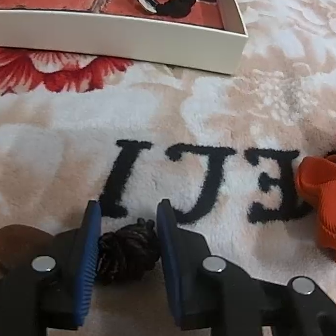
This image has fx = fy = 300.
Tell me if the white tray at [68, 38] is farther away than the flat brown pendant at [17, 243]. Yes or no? Yes
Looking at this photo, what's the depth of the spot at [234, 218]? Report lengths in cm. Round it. 14
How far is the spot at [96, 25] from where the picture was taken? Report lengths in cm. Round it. 18
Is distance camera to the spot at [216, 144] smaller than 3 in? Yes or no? No
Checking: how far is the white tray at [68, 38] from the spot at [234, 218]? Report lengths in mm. 159
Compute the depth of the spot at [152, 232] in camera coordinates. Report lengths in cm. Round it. 12
